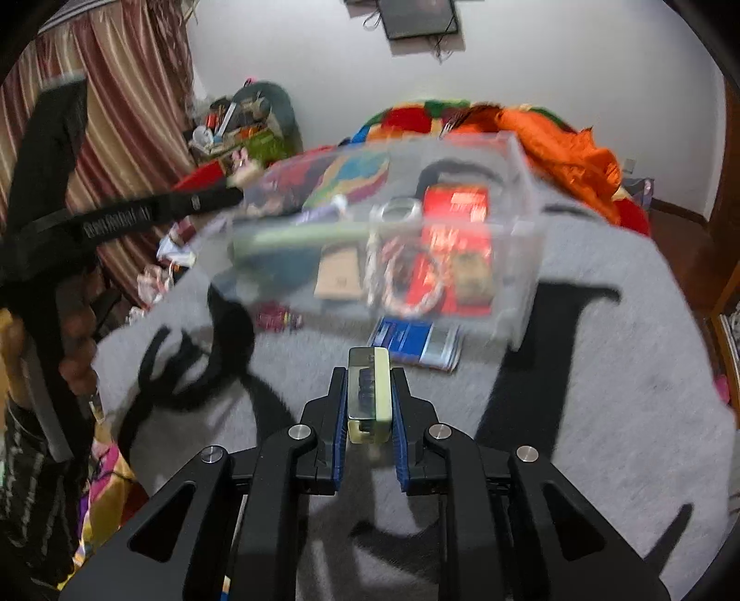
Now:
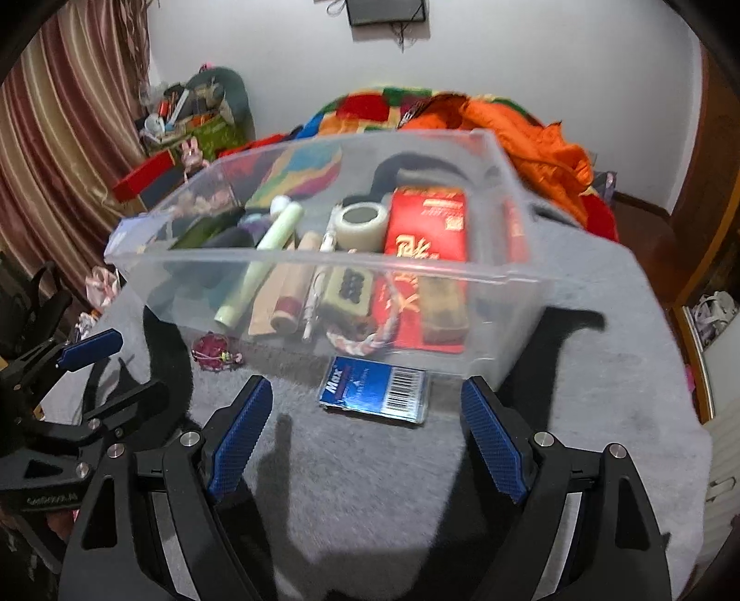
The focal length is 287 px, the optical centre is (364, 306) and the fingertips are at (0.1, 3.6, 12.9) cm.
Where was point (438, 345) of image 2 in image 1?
[469, 309]
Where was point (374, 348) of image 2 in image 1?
[415, 313]
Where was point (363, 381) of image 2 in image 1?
[405, 336]
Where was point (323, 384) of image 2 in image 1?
[371, 339]
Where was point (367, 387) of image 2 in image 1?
[409, 341]
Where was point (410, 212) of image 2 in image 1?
[440, 205]
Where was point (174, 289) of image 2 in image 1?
[238, 269]
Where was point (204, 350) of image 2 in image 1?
[267, 316]
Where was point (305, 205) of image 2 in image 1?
[356, 208]
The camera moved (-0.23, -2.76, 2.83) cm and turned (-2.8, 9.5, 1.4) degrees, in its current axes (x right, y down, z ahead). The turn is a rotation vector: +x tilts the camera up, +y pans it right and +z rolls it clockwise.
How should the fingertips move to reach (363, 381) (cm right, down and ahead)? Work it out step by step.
In image 1: (405, 336)
Lens distortion: small
Without the rotation = (405, 336) rotated by (2.8, -9.5, -1.4) degrees = (358, 321)
Disparity in y = 321 - 381 = -60 px
Pixels from centre = 321 - 306 = 15 px
Depth = (focal length × move down - pixels from centre × move ahead) / disparity = (287 × (-2.76) - 15 × 2.83) / (-60) = (-792.12 - 42.45) / (-60) = -834.57 / (-60) = 13.9 cm
Right of the camera = (x - centre x) × depth / focal length = (363 - 364) × 13.9 / 287 = 0.0 cm
Down from the camera = (y - centre y) × depth / focal length = (381 - 306) × 13.9 / 287 = 3.6 cm
Offset = (right, down, depth) - fingertips = (0.0, 3.6, 13.9) - (0.1, 3.6, 12.9) = (-0.1, 0.0, 1.0) cm
Between the fingers? maybe
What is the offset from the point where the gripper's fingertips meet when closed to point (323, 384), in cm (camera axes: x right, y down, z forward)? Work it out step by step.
In image 1: (371, 339)
Lens distortion: small
Without the rotation = (371, 339) rotated by (2.8, -9.5, -1.4) degrees = (324, 325)
Disparity in y = 325 - 384 = -59 px
Pixels from centre = 325 - 306 = 19 px
Depth = (focal length × move down - pixels from centre × move ahead) / disparity = (287 × (-2.76) - 19 × 2.83) / (-59) = (-792.12 - 53.77) / (-59) = -845.89 / (-59) = 14.3 cm
Right of the camera = (x - centre x) × depth / focal length = (323 - 364) × 14.3 / 287 = -2.0 cm
Down from the camera = (y - centre y) × depth / focal length = (384 - 306) × 14.3 / 287 = 3.9 cm
Offset = (right, down, depth) - fingertips = (-2.0, 3.9, 14.3) - (0.1, 3.6, 12.9) = (-2.1, 0.3, 1.4) cm
Between the fingers? maybe
